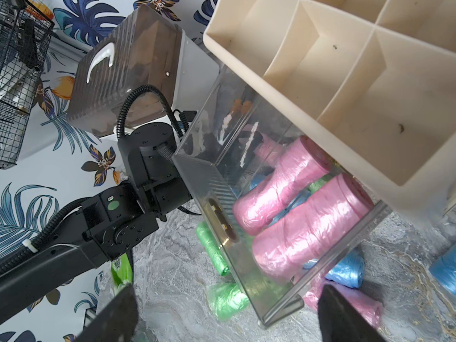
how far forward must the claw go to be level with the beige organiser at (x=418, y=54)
~5.5 cm

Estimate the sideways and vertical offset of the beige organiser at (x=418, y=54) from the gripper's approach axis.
right by 8.3 cm and up by 7.9 cm

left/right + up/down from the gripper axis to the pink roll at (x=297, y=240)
right by 5.1 cm and down by 4.8 cm

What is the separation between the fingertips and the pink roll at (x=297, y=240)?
~10.7 cm

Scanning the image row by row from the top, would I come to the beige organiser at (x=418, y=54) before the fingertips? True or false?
true

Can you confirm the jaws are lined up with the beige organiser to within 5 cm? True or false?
false

